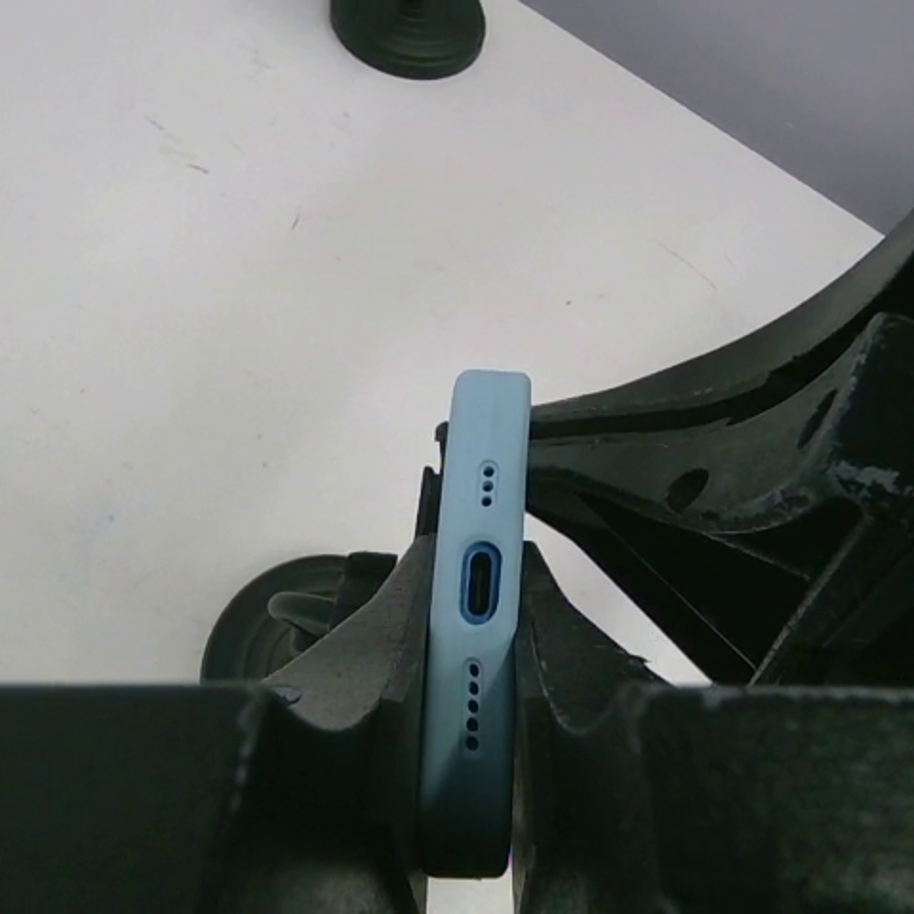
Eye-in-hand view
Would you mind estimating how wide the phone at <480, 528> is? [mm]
I'd say 12 mm.

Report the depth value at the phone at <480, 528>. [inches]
Looks like 4.2 in.

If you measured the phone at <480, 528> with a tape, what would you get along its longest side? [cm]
Roughly 7.1 cm.

